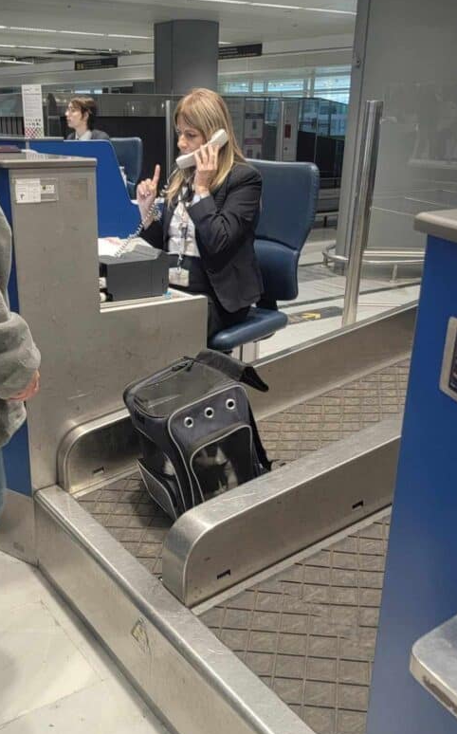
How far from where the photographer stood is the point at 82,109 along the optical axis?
5.02 meters

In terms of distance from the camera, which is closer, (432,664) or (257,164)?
(432,664)

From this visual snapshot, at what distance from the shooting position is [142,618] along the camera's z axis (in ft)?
5.21

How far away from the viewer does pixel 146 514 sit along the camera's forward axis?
2.01m

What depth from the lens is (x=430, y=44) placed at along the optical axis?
5.29m

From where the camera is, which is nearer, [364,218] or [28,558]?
[28,558]

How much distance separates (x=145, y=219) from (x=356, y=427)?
1231 millimetres

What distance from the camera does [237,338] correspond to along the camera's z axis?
255cm

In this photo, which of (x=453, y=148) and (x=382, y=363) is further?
(x=453, y=148)

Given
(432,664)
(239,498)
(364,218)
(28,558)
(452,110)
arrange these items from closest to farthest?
1. (432,664)
2. (239,498)
3. (28,558)
4. (364,218)
5. (452,110)

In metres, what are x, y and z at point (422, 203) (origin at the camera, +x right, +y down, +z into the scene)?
(1.68, -1.42, 5.79)

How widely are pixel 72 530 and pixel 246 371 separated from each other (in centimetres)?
69

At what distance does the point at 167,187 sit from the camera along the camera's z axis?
2.77 meters

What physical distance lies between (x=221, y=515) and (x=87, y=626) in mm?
592

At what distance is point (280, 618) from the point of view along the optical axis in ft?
5.29

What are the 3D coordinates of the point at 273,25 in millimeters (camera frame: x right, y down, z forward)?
(927, -7033, 13735)

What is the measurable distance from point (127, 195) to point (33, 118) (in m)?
1.49

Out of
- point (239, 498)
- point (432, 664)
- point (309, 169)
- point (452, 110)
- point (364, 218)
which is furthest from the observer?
point (452, 110)

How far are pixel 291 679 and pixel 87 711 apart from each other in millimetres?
527

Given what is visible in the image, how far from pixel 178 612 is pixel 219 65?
1940 centimetres

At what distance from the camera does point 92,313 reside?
207cm

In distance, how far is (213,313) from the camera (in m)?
2.54

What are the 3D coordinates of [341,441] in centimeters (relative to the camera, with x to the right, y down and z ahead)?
(33, 21, 194)
